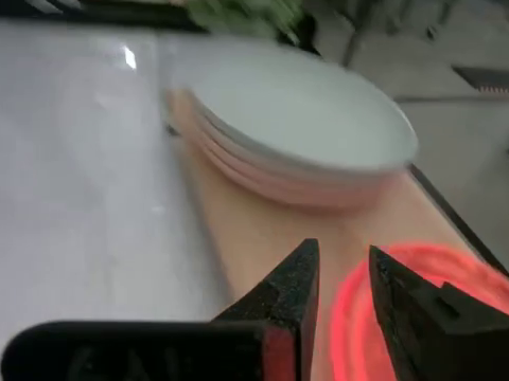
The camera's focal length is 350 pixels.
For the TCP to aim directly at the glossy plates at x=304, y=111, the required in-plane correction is 1.2cm to the left and 1.6cm up.
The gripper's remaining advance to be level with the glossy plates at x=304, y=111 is 21.3cm.
